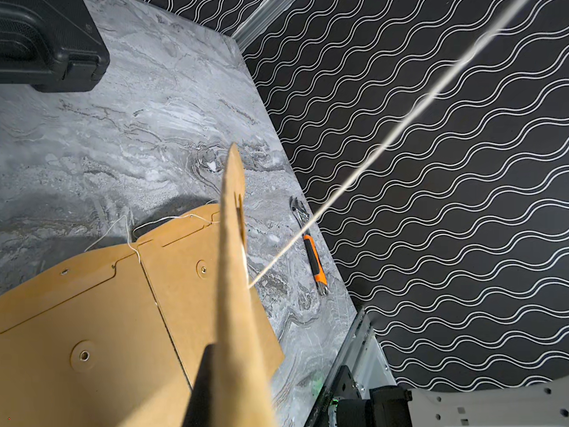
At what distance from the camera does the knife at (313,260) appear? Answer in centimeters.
Around 65 centimeters

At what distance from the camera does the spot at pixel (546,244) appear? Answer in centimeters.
Around 61 centimeters

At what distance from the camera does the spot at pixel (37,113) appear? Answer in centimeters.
Around 27 centimeters

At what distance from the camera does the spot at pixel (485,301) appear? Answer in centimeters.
Around 66 centimeters

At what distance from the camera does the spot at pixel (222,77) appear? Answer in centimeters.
Around 61 centimeters

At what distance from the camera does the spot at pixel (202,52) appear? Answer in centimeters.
Around 58 centimeters

